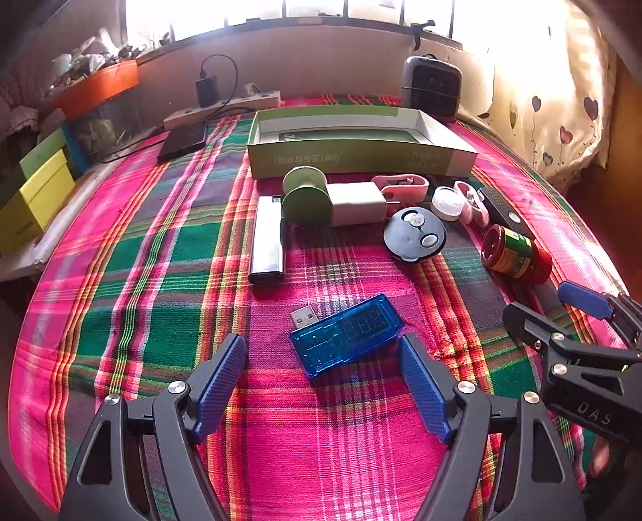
The distance between the lens and the surface at (484, 120) is 47.9 cm.
From the camera's viewpoint, the farther of the surface at (366, 424) and the surface at (338, 243) is the surface at (338, 243).
The surface at (386, 362) has a depth from the camera of 11.5 cm.
Along the camera's viewing axis, the surface at (385, 79) is 46.1 cm out.
The camera is separated from the surface at (434, 294) by 14.0 cm.
